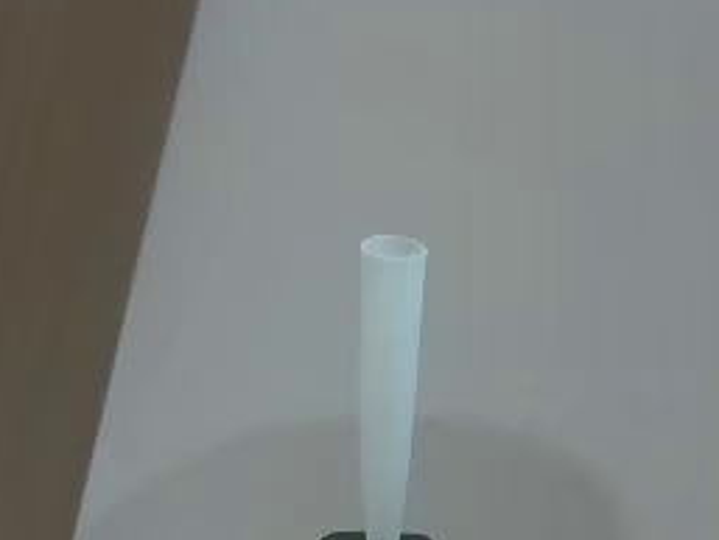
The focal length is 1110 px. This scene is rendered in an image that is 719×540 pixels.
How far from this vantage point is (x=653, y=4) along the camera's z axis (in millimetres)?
657

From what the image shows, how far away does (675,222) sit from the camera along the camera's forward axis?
0.662 m

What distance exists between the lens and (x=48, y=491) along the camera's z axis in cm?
74.4

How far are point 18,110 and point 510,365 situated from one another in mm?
333

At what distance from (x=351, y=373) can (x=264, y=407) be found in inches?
2.67

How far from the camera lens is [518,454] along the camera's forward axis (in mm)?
701

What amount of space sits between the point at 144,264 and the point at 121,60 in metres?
0.155

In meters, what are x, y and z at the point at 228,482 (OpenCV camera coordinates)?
(-0.092, 0.149, 0.761)

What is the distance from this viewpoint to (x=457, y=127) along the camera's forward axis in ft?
2.287

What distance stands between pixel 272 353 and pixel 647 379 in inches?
9.67

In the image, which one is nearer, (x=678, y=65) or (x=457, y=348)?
(x=678, y=65)

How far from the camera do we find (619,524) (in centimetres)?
68.5

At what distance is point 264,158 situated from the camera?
0.736 meters

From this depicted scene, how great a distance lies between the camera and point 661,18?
2.152 ft

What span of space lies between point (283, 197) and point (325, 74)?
8.4 cm

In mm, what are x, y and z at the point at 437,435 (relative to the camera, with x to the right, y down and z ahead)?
(51, 108, 717)

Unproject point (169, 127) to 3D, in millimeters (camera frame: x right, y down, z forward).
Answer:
(-130, -97, 755)

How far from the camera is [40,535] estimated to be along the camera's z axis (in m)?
0.749

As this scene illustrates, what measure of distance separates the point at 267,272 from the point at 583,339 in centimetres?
21.3
